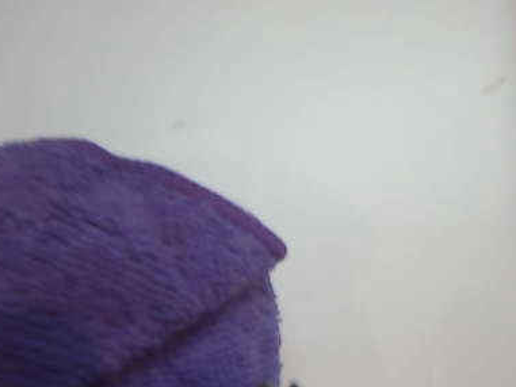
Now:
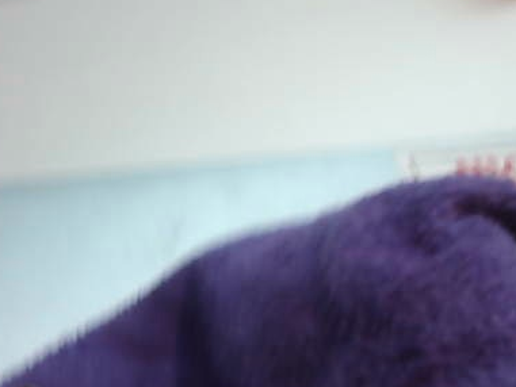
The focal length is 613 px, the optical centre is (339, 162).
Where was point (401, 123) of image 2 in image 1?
out of view
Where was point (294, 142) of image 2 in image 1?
out of view
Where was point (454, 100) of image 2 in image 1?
out of view
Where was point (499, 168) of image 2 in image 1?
out of view
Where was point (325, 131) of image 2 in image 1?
out of view
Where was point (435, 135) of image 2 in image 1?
out of view
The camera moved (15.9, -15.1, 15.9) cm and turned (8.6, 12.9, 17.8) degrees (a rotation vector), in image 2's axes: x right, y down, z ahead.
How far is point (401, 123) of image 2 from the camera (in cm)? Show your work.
In image 1: out of view, so can't triangulate
Depth by eye ≈ 34.0 cm
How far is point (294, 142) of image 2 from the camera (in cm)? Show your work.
In image 1: out of view, so can't triangulate
Depth by eye ≈ 30.8 cm
